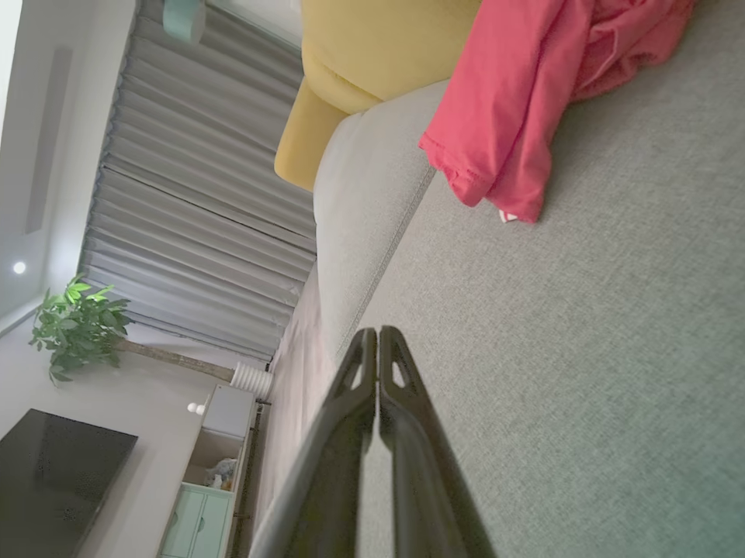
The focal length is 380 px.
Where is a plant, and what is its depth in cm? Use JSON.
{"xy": [78, 325], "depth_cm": 282.6}
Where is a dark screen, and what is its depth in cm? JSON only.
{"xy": [23, 480], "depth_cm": 208.5}
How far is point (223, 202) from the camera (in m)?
3.53
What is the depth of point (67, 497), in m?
2.13
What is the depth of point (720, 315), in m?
0.12
